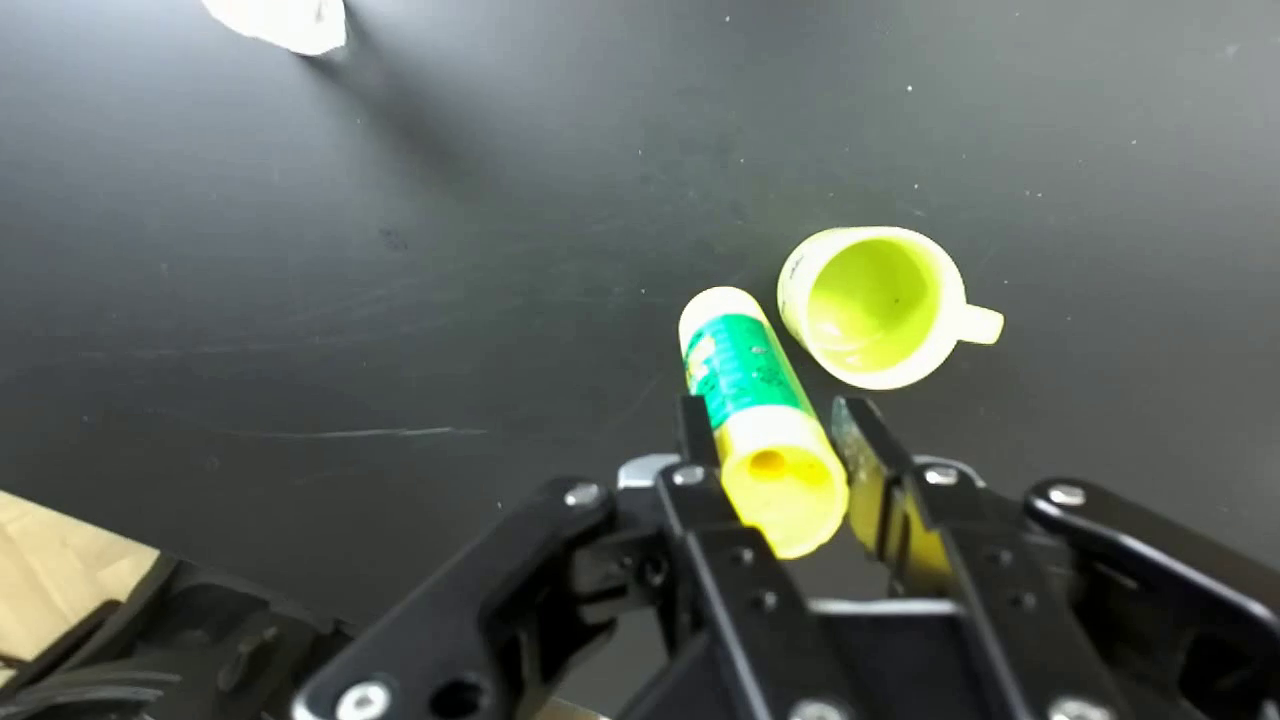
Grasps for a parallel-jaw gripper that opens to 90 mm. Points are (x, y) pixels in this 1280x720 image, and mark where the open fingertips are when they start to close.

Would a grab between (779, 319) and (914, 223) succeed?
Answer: Yes

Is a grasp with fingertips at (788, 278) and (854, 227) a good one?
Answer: No

